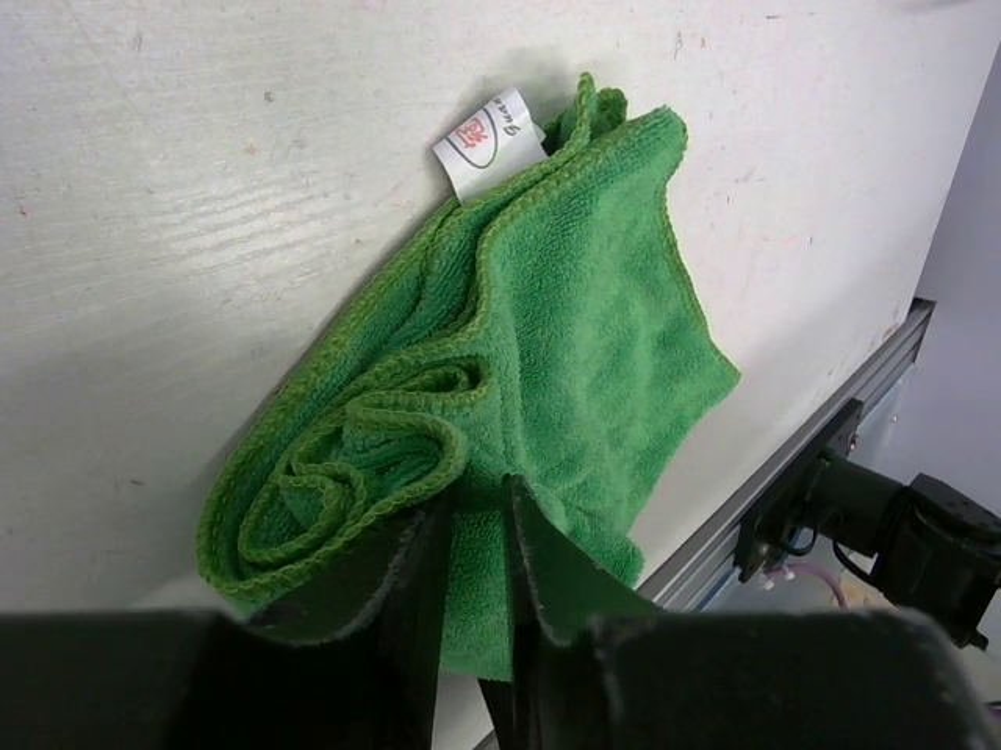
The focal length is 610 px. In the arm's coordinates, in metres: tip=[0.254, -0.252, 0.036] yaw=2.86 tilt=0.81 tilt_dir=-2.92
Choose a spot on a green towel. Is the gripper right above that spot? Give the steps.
Green towel: pixel (529, 342)
Spot straight below the gripper: (477, 480)
Error right in the image ≈ 0.030 m
Error up in the image ≈ 0.023 m
Image right, in the arm's axes = (cos(yaw), sin(yaw)) = (cos(2.86), sin(2.86)) = (-0.961, 0.278)
Image up, in the arm's axes = (-sin(yaw), cos(yaw)) = (-0.278, -0.961)
Move = error right × image right + error up × image up = 0.030 × (-0.961, 0.278) + 0.023 × (-0.278, -0.961) = (-0.035, -0.014) m
Goal = tip + move = (0.254, -0.252) + (-0.035, -0.014) = (0.219, -0.266) m
Distance to move = √((-0.035)² + (-0.014)²) = 0.038 m
Lined up (within 0.02 m)? 0.038 ≥ 0.02, so no
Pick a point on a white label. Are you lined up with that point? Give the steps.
White label: pixel (495, 144)
Spot straight below the gripper: (477, 480)
Error right in the image ≈ 0.025 m
Error up in the image ≈ 0.073 m
Image right, in the arm's axes = (cos(yaw), sin(yaw)) = (cos(2.86), sin(2.86)) = (-0.961, 0.278)
Image up, in the arm's axes = (-sin(yaw), cos(yaw)) = (-0.278, -0.961)
Move = error right × image right + error up × image up = 0.025 × (-0.961, 0.278) + 0.073 × (-0.278, -0.961) = (-0.044, -0.063) m
Goal = tip + move = (0.254, -0.252) + (-0.044, -0.063) = (0.210, -0.315) m
Distance to move = √((-0.044)² + (-0.063)²) = 0.077 m
Lined up (within 0.02 m)? 0.077 ≥ 0.02, so no
